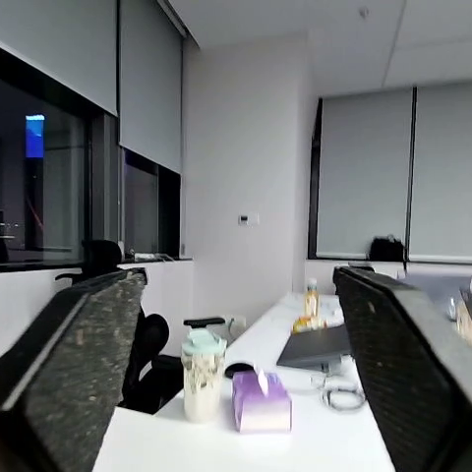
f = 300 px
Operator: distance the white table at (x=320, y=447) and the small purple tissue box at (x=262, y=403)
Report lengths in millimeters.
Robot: 113
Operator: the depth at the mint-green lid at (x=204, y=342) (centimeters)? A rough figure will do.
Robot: 56
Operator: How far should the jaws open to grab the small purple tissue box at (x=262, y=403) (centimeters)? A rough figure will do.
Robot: 11
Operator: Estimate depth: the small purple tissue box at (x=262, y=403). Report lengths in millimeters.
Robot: 527
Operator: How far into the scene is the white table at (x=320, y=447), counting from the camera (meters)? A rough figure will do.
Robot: 0.49
